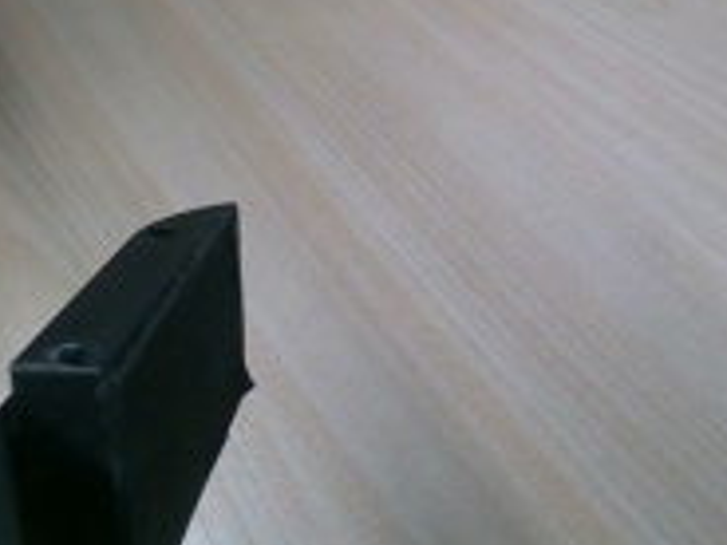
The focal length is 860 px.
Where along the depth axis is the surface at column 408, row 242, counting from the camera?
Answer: about 18.4 centimeters
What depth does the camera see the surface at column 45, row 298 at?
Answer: about 19.3 centimeters
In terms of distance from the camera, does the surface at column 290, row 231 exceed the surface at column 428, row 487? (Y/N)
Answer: Y
